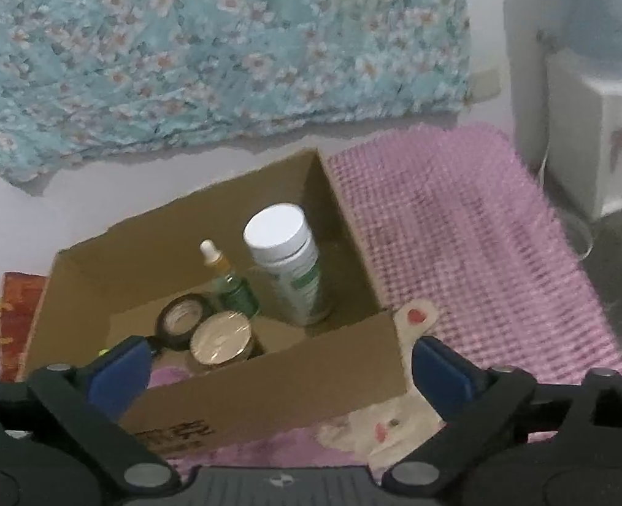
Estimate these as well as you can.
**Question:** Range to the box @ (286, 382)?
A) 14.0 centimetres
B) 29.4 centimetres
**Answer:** B)

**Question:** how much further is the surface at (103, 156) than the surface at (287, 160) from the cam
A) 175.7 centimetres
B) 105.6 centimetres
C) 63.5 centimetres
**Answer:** C)

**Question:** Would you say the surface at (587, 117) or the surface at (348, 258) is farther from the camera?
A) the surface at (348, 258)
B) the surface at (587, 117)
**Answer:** B)

